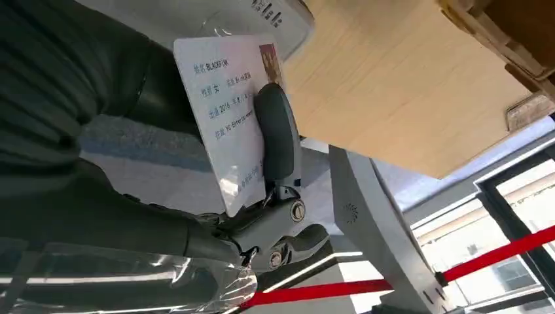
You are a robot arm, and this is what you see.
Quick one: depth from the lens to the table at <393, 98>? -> 307 millimeters
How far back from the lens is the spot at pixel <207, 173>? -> 1606 millimeters
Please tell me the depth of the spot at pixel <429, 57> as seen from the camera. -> 270 millimeters
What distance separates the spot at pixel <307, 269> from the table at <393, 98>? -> 3237 millimeters
